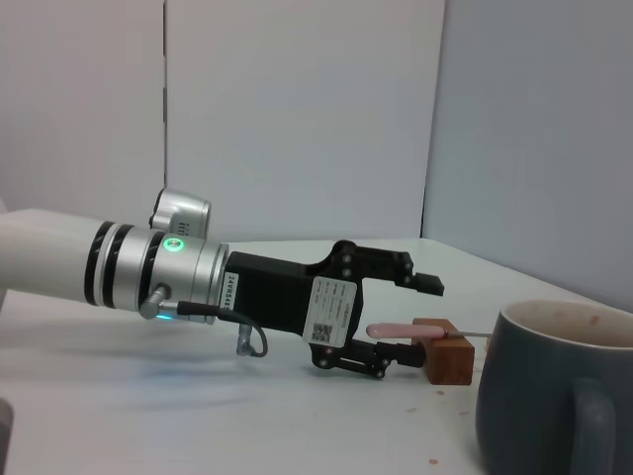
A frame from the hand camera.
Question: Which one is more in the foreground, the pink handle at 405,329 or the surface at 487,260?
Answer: the pink handle at 405,329

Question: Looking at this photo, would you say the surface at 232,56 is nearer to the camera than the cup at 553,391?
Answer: no

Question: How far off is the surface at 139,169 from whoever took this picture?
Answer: ~84.3 cm

